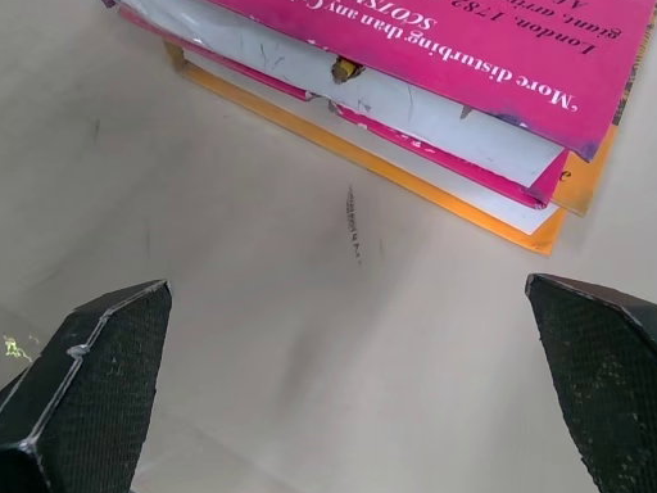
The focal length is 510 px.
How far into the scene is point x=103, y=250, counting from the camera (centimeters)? Close to 17.8 centimeters.
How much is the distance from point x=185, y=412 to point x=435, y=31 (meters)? The distance is about 0.141 meters.
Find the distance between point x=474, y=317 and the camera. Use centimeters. Point x=474, y=317 sits about 18.0 centimeters away.
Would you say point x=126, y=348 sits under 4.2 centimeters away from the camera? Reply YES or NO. NO.
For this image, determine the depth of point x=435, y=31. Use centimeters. That's 15.1 centimeters.
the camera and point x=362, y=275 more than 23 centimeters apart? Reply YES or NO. NO.
